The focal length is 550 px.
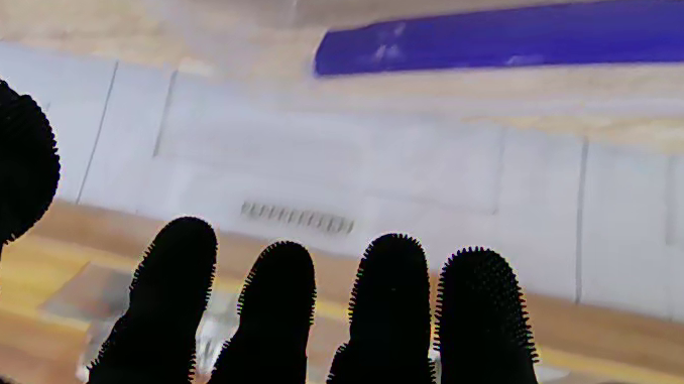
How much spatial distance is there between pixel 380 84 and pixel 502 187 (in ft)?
0.367

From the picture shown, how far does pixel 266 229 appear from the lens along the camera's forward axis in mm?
402

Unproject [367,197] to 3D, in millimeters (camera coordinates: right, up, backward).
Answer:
(16, -3, -409)

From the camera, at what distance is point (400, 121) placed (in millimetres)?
421

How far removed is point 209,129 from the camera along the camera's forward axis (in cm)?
41.6

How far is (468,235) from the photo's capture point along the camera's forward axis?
40.6cm

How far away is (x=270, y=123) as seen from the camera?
419 millimetres

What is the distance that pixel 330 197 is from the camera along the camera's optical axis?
409 mm

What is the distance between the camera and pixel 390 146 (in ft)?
1.369

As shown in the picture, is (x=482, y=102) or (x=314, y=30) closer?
(x=314, y=30)

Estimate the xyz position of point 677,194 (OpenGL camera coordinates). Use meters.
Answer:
(0.210, 0.000, -0.414)

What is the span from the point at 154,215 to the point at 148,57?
0.392ft

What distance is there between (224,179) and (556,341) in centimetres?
24.2

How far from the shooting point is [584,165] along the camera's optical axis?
41.7cm

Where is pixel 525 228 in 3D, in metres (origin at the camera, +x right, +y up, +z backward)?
(0.117, -0.023, -0.408)

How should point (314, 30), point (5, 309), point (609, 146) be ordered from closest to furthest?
point (314, 30), point (5, 309), point (609, 146)

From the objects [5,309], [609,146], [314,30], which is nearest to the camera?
[314,30]

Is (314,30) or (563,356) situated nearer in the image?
(314,30)

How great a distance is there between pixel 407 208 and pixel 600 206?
0.123m

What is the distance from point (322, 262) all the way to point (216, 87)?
0.158m

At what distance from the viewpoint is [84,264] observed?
1.255 ft

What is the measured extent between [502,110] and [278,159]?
0.505 ft

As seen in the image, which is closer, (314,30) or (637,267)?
(314,30)
